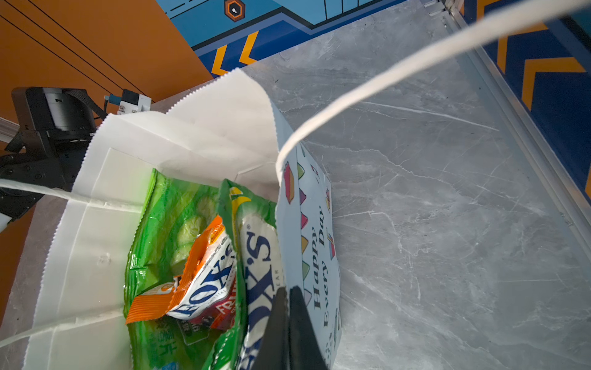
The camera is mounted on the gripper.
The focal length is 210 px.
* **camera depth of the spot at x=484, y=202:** 0.305 meters
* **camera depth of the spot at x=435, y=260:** 0.299 meters
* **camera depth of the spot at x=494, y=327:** 0.262 meters
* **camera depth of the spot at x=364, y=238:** 0.334 meters
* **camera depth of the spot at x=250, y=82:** 0.117 meters
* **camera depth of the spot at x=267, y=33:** 0.494 meters
